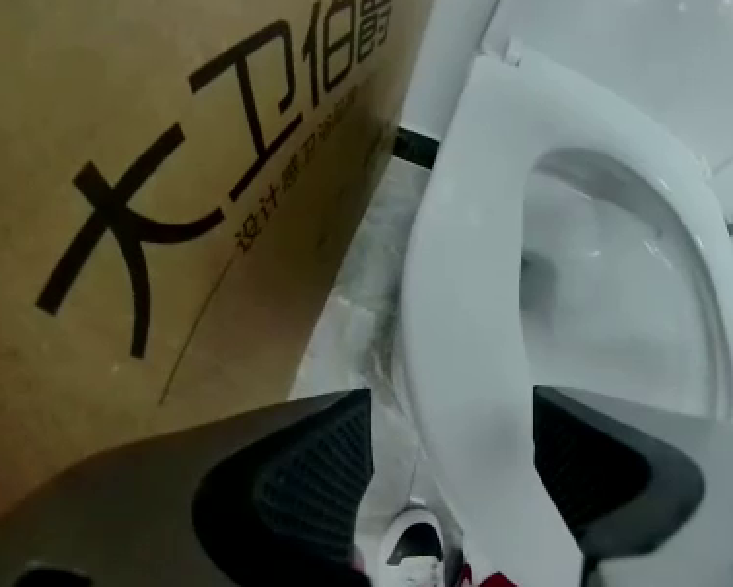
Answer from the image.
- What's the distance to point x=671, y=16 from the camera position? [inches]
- Somewhere near 3.8 inches.
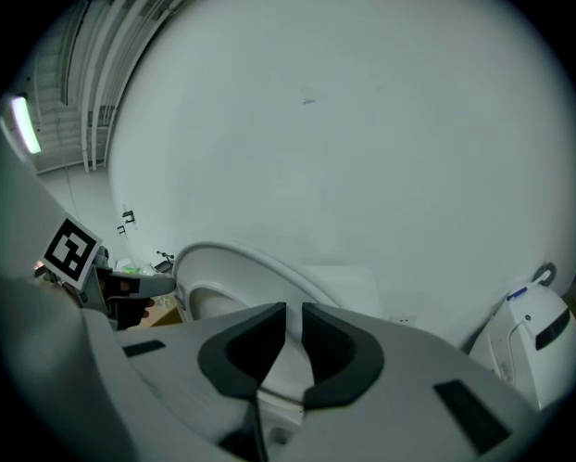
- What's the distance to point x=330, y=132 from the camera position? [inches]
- Somewhere near 9.4 inches.
